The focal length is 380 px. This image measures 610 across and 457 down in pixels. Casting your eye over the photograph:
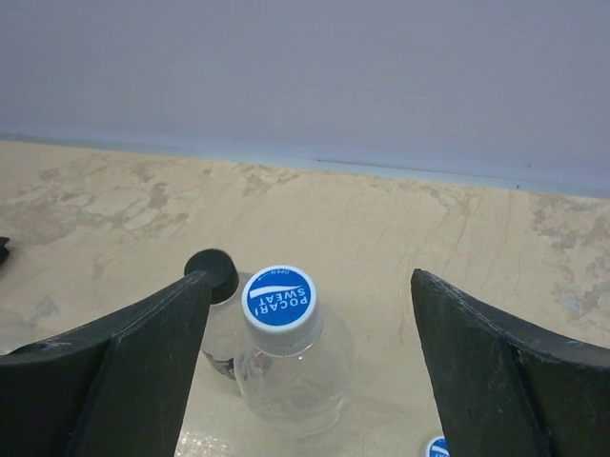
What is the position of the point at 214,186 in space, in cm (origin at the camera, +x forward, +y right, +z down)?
(48.4, -12.6, -6.2)

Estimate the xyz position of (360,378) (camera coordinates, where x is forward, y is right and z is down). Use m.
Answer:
(0.325, 0.042, 0.125)

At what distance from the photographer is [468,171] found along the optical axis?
18.87 inches

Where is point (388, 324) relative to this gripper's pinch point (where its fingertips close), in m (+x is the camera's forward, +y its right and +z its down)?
(0.205, 0.073, 0.067)

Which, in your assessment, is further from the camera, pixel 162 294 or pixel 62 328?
pixel 62 328

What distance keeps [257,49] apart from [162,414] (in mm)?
411

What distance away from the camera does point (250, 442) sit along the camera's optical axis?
299 mm

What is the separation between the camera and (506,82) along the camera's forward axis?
392mm

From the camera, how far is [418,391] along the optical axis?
1.034ft

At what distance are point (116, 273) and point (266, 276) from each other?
1.071 feet

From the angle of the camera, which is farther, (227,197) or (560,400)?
(227,197)

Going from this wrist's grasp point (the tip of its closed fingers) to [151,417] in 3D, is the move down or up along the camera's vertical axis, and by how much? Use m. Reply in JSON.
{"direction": "down", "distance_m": 0.030}

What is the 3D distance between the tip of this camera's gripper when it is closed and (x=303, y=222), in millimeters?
291

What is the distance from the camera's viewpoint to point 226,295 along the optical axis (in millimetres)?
216

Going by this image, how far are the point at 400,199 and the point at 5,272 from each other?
46.2cm

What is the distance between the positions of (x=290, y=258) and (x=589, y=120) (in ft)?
1.181

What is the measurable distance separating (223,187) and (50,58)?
0.288m

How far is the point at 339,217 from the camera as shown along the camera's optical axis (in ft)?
1.442

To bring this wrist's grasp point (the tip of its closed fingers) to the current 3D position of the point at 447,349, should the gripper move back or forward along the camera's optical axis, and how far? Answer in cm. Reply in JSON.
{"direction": "back", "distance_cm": 3.9}

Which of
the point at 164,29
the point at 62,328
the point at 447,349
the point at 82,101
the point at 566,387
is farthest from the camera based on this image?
the point at 82,101

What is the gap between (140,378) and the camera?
9.0 centimetres

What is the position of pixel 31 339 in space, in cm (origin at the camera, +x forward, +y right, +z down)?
(36.5, -27.7, 10.4)

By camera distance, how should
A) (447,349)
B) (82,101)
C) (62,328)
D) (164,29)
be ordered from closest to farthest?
(447,349) → (62,328) → (164,29) → (82,101)

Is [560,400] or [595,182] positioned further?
[595,182]

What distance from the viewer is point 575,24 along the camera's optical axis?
0.341m

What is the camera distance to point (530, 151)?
45.1 cm

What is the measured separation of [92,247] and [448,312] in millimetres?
438
